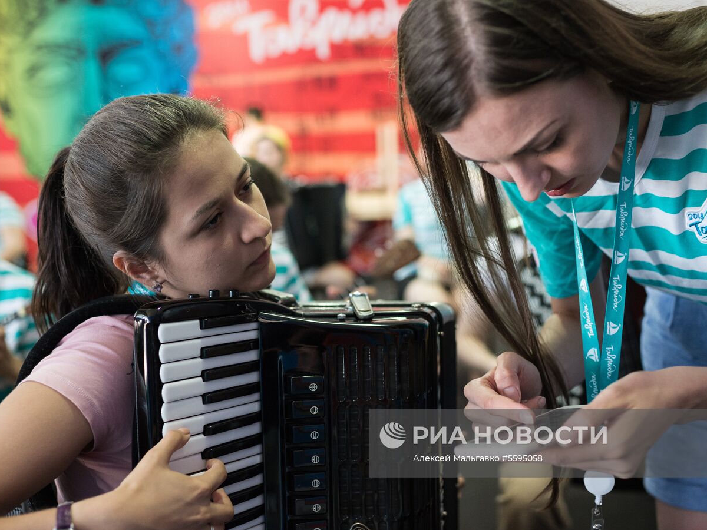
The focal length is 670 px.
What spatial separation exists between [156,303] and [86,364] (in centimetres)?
15

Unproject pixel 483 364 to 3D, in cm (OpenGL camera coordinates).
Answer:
(42, -32, -219)

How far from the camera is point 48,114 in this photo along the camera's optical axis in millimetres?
4125

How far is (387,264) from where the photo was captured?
298 centimetres

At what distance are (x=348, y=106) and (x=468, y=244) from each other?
345 centimetres

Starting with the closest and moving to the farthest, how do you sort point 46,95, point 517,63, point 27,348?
point 517,63 < point 27,348 < point 46,95

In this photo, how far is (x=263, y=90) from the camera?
4382mm

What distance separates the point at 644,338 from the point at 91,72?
374cm

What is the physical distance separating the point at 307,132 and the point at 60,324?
139 inches

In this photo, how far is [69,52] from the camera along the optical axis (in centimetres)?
409

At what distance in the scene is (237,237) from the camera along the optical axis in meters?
1.11

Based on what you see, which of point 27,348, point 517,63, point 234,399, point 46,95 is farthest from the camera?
point 46,95

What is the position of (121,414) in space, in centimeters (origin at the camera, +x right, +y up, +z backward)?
(-34, -22, -99)

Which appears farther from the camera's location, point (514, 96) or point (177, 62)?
point (177, 62)

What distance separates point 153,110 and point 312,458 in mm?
614

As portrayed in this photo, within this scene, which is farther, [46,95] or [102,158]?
[46,95]

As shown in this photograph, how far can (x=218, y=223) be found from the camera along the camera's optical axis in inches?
43.4

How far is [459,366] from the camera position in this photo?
2336mm

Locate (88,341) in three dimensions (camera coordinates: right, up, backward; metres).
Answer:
(-0.40, -0.11, -1.02)

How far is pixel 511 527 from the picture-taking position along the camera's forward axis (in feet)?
5.86

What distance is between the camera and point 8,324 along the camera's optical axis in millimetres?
2062

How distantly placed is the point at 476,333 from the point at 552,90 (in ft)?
4.71

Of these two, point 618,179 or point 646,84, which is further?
point 618,179
